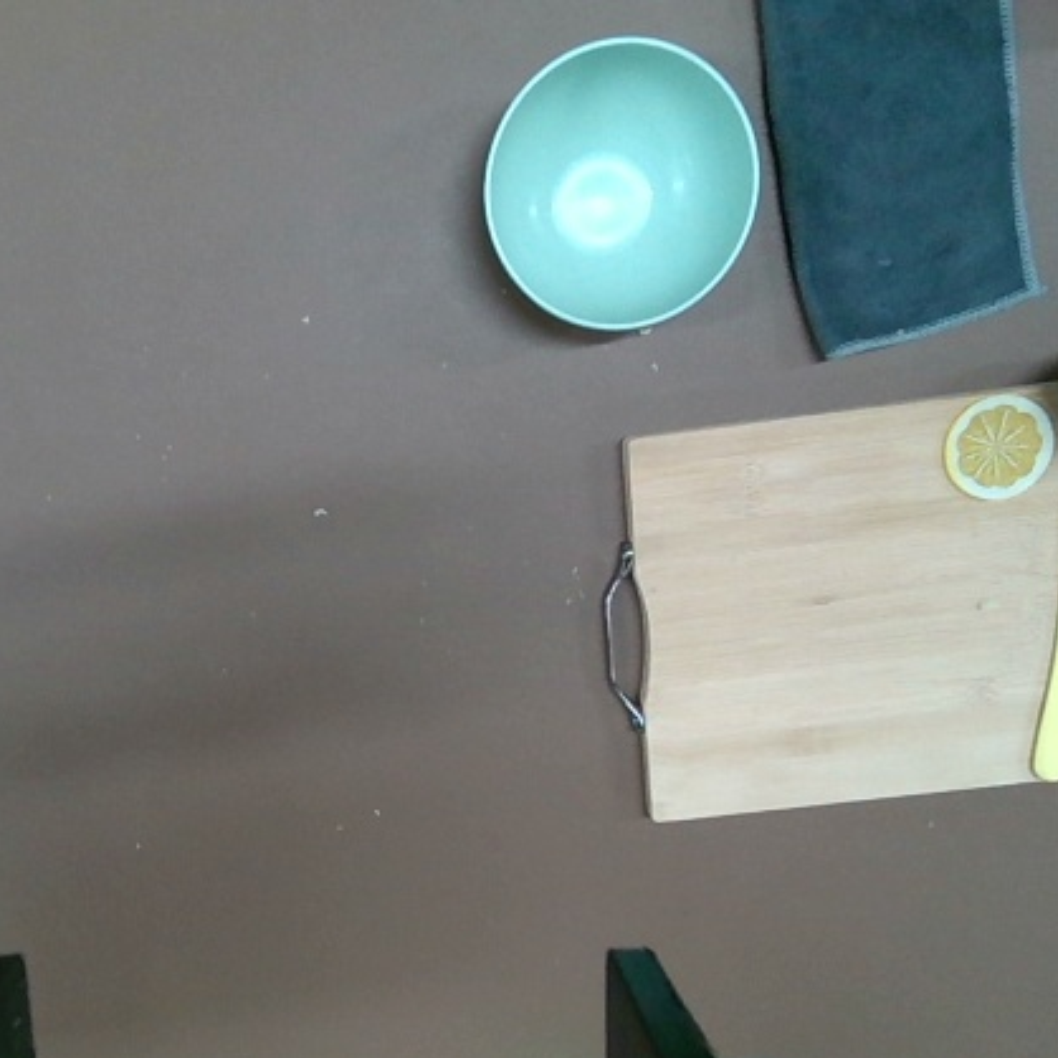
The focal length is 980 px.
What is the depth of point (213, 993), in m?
0.653
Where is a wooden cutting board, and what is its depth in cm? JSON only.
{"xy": [849, 618], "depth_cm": 56.5}
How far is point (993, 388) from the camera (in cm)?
54.1
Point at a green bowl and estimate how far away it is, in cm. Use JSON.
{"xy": [623, 175], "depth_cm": 50.8}
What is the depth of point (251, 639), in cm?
58.9
